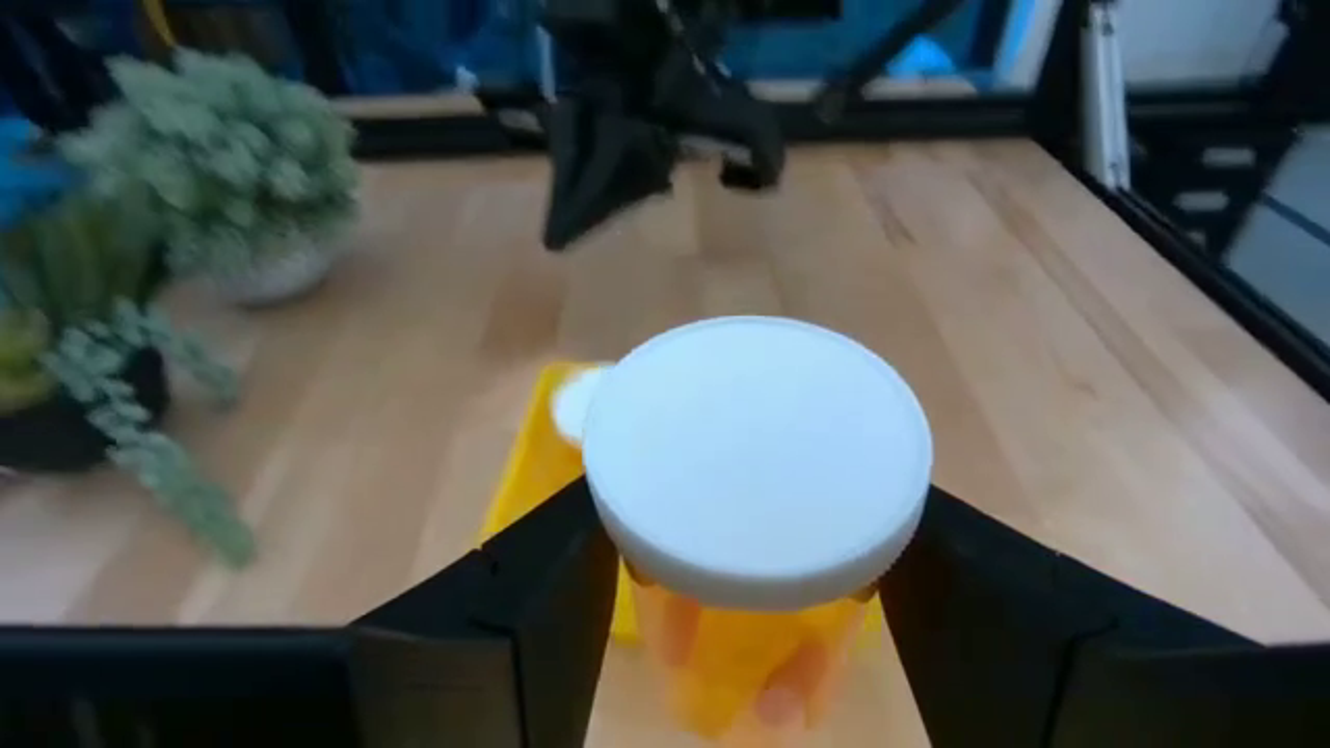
In the comparison between the yellow basket and the white cap at (759, 443), the closer to the camera is the white cap.
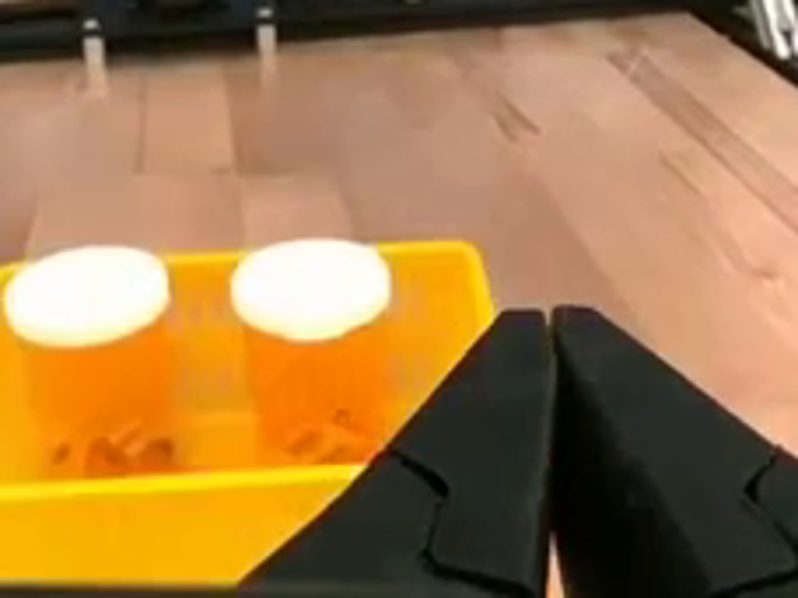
In the comparison between the white cap at (313, 285) and the yellow basket, the closer to the camera is the yellow basket.
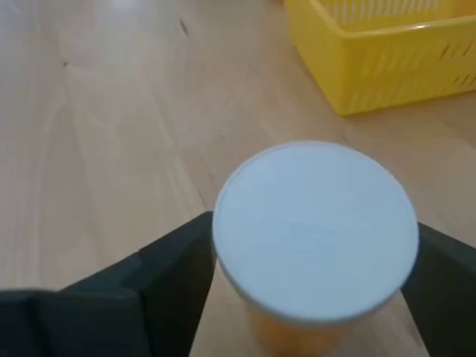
In the comparison between the yellow basket and the white cap, the closer to the camera is the white cap.
